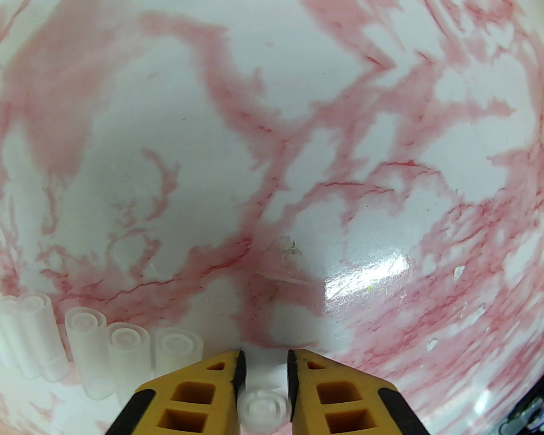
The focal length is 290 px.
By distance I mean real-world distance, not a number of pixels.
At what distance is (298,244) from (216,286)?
0.027 m

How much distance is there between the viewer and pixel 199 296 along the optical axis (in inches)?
3.28

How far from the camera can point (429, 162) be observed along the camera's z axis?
79 millimetres

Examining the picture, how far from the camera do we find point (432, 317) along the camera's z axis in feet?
0.320

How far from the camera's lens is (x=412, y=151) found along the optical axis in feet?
0.256

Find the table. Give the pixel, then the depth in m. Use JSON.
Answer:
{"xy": [297, 106], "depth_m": 0.072}

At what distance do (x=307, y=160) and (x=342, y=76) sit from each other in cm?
2.6

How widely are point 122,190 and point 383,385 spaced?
8.9 cm

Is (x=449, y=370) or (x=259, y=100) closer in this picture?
(x=259, y=100)

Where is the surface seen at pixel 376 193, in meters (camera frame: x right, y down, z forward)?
(0.033, -0.007, 0.080)

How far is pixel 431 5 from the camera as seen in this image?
2.52 inches

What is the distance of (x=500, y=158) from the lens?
0.082 meters

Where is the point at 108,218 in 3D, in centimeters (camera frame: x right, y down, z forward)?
(-4.5, 0.0, 7.4)

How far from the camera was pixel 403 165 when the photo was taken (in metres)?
0.079

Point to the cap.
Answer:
(264, 409)

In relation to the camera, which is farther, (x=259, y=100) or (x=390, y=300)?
(x=390, y=300)

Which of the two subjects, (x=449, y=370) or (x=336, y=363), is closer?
(x=336, y=363)

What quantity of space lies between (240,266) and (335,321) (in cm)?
3.8

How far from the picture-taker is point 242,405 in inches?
2.97
